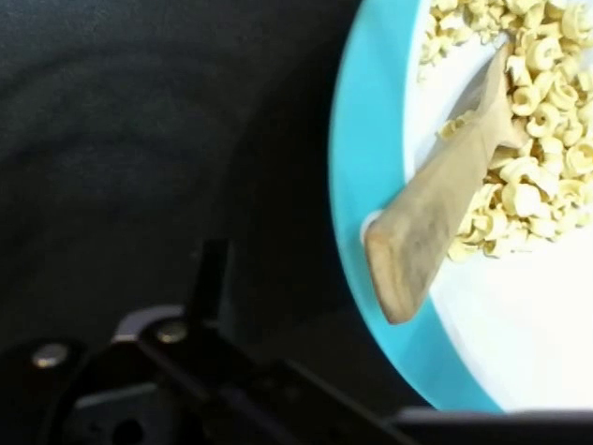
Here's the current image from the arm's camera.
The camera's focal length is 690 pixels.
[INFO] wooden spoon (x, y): (432,212)
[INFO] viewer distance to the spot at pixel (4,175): 0.309 meters
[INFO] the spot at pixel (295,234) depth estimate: 0.375 meters
